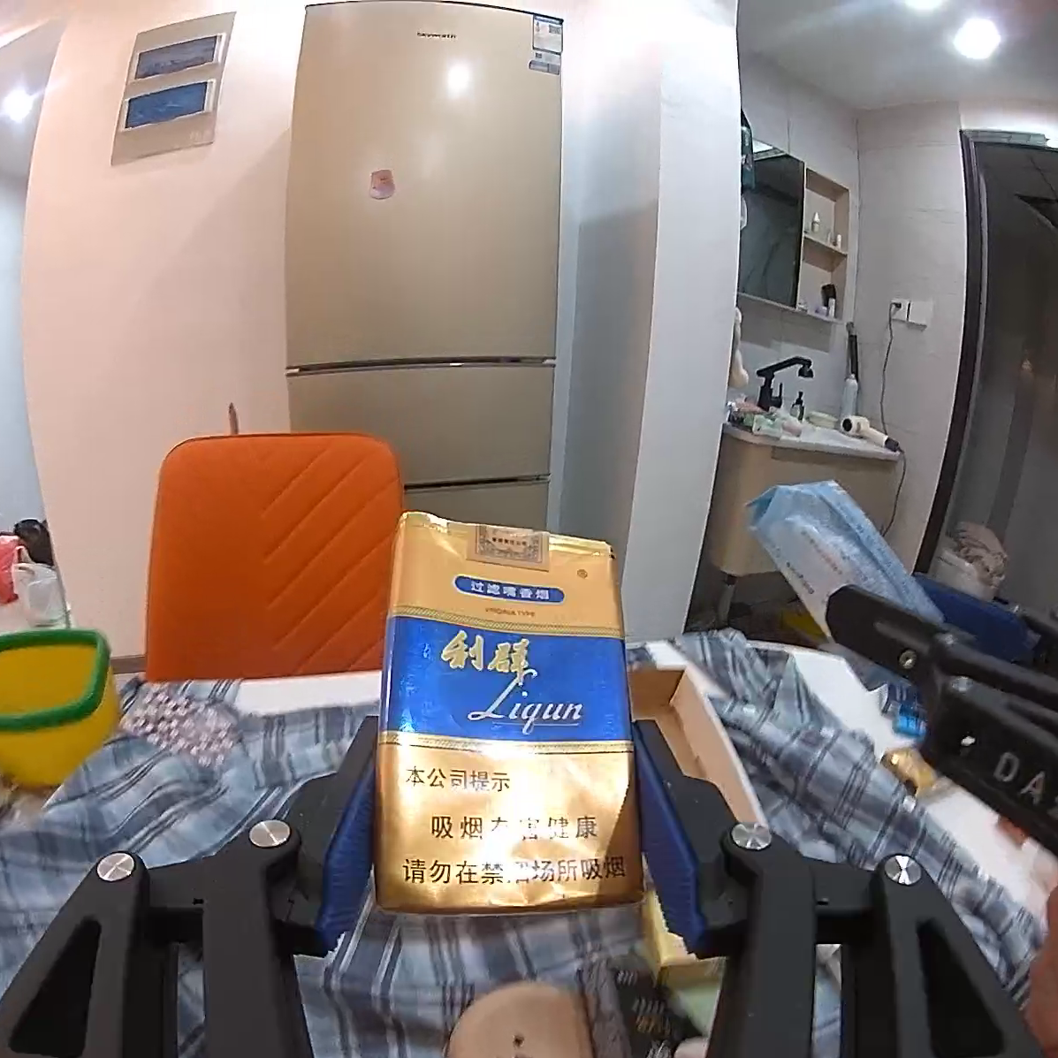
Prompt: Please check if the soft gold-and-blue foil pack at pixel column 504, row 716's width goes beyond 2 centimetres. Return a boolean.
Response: true

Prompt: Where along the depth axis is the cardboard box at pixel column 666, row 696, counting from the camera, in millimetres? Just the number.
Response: 439

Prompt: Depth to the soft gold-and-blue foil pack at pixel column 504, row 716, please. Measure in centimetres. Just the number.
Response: 10.6

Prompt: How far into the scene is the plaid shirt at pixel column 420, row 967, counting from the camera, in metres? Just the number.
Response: 0.243

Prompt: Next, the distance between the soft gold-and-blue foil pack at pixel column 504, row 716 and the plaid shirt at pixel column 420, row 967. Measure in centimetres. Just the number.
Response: 23.2

